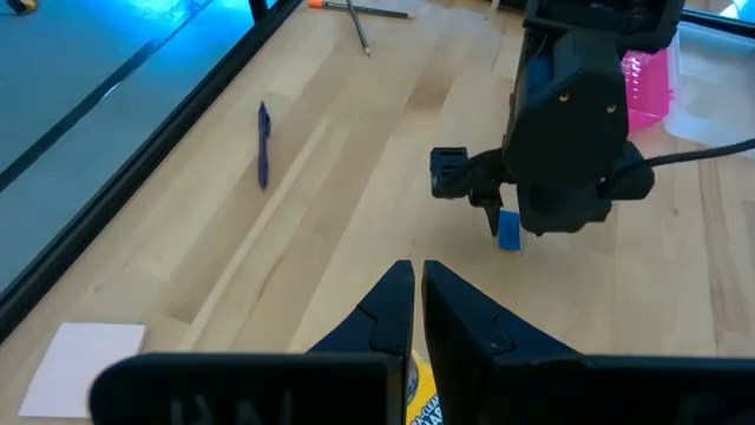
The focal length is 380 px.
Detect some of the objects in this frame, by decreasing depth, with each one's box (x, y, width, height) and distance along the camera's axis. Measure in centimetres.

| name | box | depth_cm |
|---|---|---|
| clear plastic container | [664, 24, 91, 122] | 54.1 |
| white sticky note pad | [19, 322, 127, 96] | 33.3 |
| yellow package | [406, 351, 36, 74] | 29.8 |

